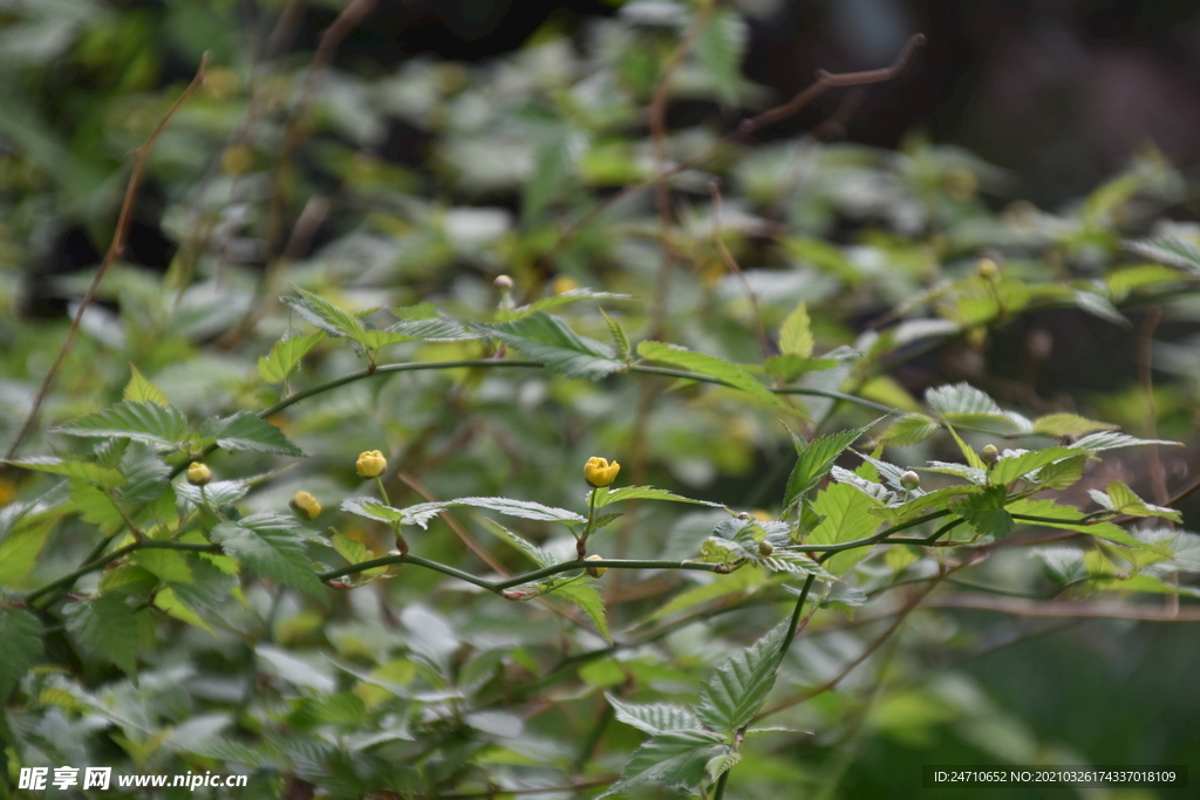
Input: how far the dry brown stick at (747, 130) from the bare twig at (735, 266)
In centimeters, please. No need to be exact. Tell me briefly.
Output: Roughly 5 cm.
